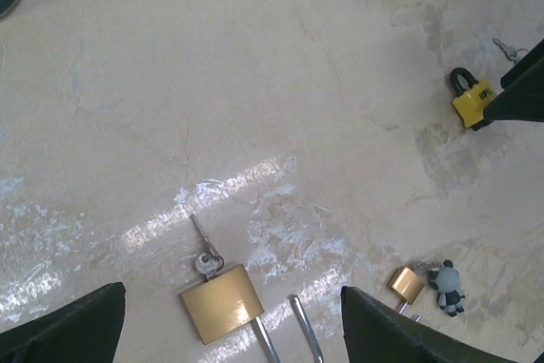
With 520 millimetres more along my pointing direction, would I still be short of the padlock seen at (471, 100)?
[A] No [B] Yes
A
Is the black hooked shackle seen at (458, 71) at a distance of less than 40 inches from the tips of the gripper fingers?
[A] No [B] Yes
B
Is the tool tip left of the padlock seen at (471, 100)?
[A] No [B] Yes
B
